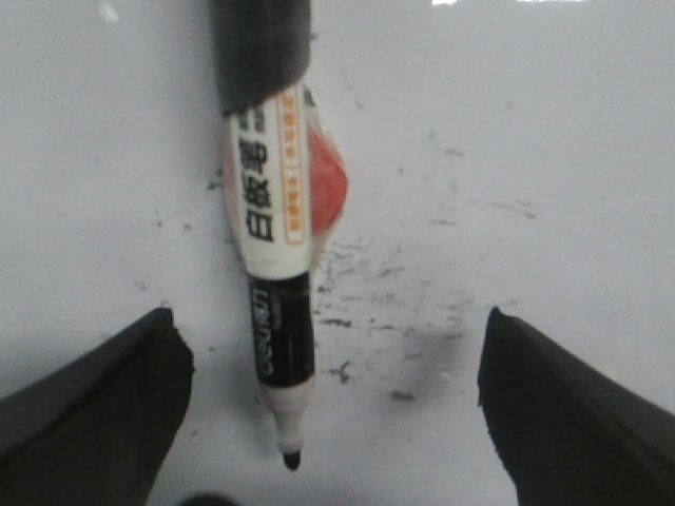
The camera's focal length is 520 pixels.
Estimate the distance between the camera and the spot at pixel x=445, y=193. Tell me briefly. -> Maybe 13.3 centimetres.
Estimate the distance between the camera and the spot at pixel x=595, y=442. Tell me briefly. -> Maybe 7.9 centimetres.
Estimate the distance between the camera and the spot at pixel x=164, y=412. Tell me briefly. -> Maybe 10.1 centimetres.
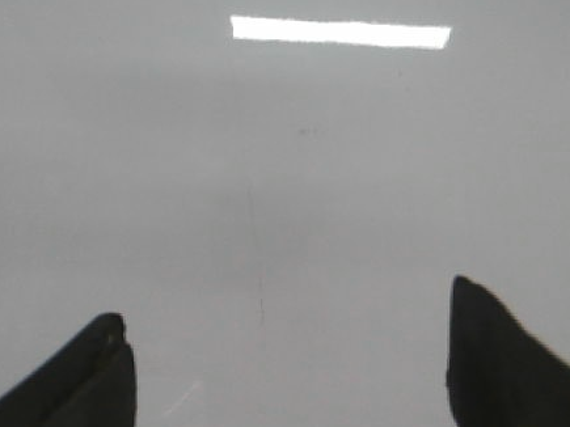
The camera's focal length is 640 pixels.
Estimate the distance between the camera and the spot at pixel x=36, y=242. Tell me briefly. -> Maybe 33.7 centimetres.
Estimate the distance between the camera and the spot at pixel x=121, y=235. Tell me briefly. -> Maybe 33.6 centimetres.
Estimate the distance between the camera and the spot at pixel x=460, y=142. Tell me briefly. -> Maybe 32.4 centimetres.
